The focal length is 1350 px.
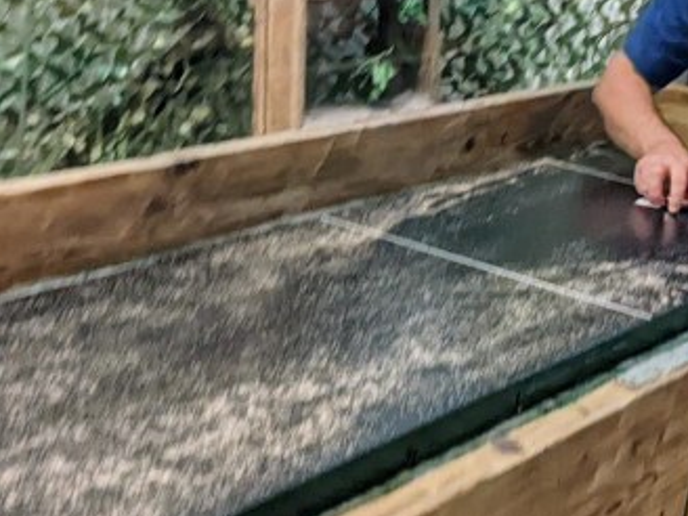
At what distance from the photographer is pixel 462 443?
1313 mm

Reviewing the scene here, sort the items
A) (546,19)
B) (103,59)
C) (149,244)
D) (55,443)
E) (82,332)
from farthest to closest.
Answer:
(546,19) > (103,59) > (149,244) > (82,332) > (55,443)

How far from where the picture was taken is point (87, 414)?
1.28 metres

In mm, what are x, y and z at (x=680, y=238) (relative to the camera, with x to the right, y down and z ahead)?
(483, -29, 1940)

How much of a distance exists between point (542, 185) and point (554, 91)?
312 mm

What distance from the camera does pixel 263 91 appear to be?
2.23 m

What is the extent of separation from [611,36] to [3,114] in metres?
1.66

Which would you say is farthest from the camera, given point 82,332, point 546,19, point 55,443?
point 546,19

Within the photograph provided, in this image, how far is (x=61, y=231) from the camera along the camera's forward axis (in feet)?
5.33

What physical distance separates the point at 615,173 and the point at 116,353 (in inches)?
44.9

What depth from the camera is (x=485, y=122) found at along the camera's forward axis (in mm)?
2266

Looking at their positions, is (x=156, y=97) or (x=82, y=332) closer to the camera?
(x=82, y=332)

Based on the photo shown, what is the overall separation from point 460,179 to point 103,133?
58cm

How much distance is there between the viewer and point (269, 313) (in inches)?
61.3

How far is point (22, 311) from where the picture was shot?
153cm

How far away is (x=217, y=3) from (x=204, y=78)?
13 cm

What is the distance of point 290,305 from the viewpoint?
1587 mm

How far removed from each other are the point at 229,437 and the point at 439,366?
282 millimetres

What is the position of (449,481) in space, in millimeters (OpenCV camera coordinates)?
(86, 181, 1104)

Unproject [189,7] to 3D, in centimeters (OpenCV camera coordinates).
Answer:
(-25, -41, 222)

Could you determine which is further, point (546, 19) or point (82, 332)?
point (546, 19)

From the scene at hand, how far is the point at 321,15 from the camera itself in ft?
8.05

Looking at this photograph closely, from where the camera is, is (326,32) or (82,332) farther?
(326,32)
